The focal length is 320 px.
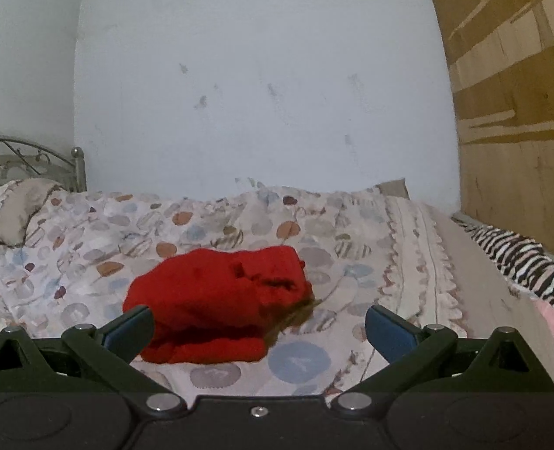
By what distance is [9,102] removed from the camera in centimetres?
128.5

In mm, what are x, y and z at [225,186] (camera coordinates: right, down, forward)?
(-284, -215, 1802)

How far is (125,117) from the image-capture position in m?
1.83

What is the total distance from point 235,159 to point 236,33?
75.4 cm

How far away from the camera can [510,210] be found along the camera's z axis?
103.1 cm

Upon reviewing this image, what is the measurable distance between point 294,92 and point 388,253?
126.3cm

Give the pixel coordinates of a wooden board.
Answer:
[527,94]

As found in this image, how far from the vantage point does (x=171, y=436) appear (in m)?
0.04

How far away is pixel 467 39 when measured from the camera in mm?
1136

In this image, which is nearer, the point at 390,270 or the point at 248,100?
the point at 390,270

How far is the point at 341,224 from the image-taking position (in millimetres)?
820

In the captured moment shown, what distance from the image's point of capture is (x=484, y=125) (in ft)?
3.88

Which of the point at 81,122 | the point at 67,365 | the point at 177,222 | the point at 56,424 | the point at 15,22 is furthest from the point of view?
the point at 81,122

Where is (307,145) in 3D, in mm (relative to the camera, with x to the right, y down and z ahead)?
(166, -422, 1693)

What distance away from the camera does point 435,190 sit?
1.61m

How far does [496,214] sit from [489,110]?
440mm

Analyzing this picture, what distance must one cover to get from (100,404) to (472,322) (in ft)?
1.31

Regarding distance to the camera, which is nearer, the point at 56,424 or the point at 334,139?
the point at 56,424
